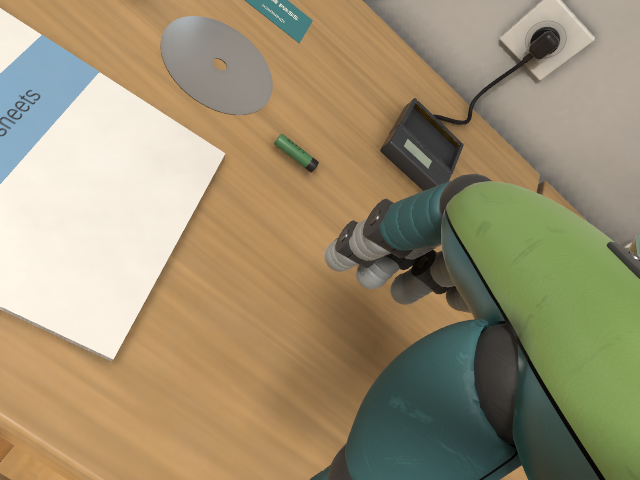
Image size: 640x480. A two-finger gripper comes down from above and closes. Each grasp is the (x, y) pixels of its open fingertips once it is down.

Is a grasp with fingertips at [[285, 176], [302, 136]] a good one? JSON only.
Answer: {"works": true}

